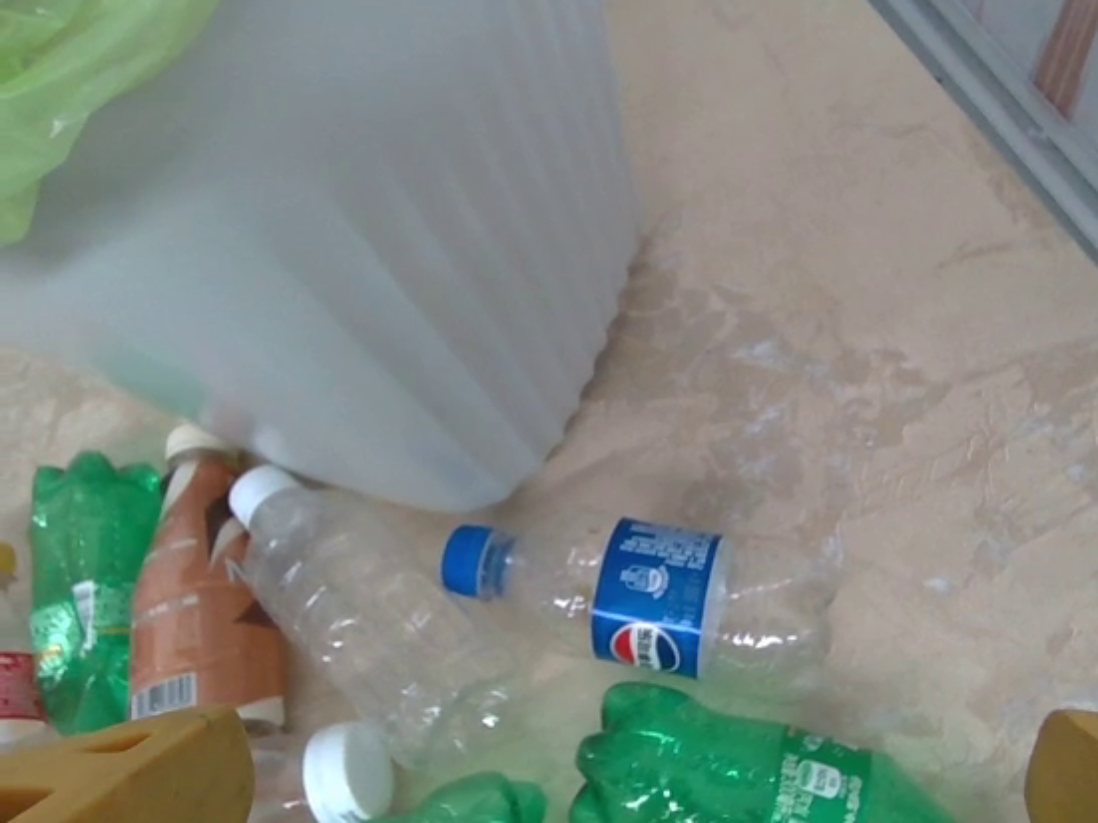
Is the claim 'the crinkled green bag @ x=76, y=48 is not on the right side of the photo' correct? yes
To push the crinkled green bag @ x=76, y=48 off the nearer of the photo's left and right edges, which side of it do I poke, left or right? right
